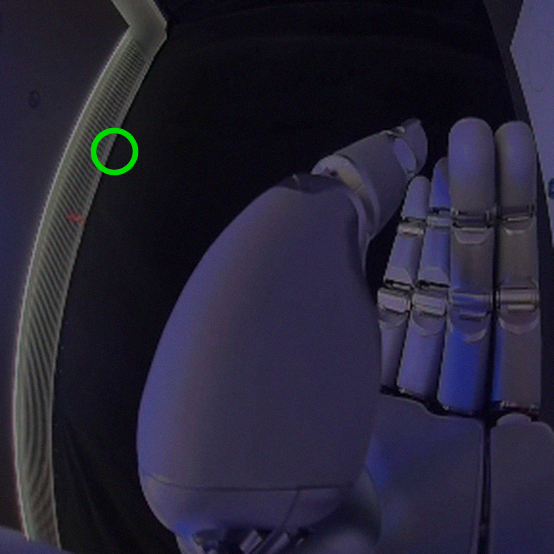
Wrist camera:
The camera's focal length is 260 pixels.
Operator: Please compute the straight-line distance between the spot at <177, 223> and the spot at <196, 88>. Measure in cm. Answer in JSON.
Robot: {"answer_cm": 47.6}
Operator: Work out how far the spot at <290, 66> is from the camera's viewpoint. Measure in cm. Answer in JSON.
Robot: {"answer_cm": 73.6}
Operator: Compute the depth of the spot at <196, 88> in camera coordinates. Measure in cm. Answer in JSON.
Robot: {"answer_cm": 94.2}
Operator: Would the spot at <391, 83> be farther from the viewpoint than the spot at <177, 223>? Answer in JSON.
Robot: {"answer": false}
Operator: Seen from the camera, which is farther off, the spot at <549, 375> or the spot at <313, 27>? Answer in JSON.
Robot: {"answer": "spot at <313, 27>"}
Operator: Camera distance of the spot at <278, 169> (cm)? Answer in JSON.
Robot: {"answer_cm": 67.1}
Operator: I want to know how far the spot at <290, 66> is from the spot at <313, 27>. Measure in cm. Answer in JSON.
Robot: {"answer_cm": 16.2}
